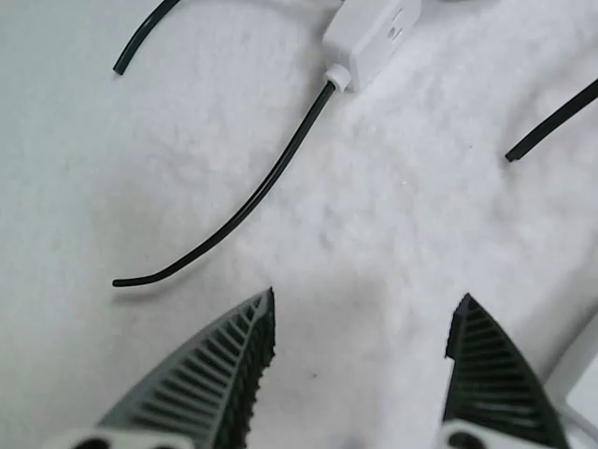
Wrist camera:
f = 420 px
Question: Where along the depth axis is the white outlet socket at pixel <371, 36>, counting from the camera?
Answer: Approximately 15.2 centimeters

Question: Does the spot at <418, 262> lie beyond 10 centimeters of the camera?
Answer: Yes

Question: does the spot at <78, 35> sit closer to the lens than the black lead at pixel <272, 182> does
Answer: No

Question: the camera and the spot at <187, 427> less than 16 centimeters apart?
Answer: Yes

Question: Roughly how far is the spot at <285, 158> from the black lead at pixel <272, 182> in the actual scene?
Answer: Approximately 1.0 centimeters

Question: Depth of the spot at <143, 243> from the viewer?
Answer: Approximately 17.0 centimeters

